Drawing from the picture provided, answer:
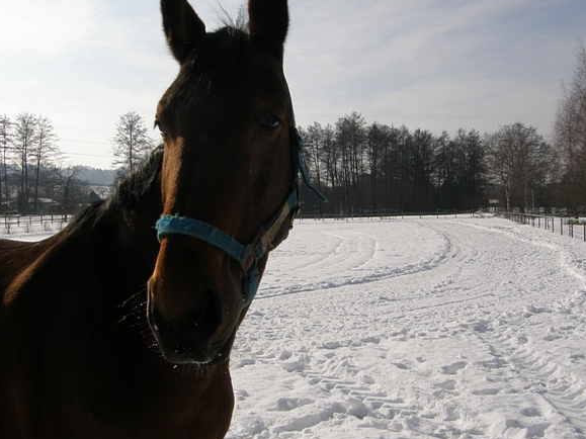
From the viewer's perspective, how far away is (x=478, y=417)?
4171mm

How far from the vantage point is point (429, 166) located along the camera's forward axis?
67.7 meters

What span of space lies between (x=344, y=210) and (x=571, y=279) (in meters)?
51.5

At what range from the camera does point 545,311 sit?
27.0 ft

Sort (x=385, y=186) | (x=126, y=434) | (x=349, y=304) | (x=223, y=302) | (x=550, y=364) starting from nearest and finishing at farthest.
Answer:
(x=223, y=302) → (x=126, y=434) → (x=550, y=364) → (x=349, y=304) → (x=385, y=186)

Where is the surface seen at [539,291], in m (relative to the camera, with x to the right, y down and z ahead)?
(5.61, 1.63, 10.01)

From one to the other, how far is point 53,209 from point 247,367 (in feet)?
107

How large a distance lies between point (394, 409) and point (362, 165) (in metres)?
61.6

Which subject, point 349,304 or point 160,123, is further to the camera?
point 349,304

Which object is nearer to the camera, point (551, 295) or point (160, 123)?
point (160, 123)

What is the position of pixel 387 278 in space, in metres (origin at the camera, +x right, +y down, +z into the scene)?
(2.77, 1.73, 12.91)

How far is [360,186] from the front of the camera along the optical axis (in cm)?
6394

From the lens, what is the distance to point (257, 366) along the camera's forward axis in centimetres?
566

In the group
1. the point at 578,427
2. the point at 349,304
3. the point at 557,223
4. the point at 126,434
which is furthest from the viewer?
the point at 557,223

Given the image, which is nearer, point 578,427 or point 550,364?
point 578,427

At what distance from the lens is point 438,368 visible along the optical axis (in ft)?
17.9

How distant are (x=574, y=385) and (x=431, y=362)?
154 cm

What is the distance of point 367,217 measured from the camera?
51620mm

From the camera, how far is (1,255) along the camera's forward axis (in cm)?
220

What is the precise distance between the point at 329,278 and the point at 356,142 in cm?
5211

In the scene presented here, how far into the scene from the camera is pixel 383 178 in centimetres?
6523

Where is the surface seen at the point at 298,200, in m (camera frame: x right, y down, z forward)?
(0.02, -0.08, 1.77)

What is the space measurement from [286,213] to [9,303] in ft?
3.90
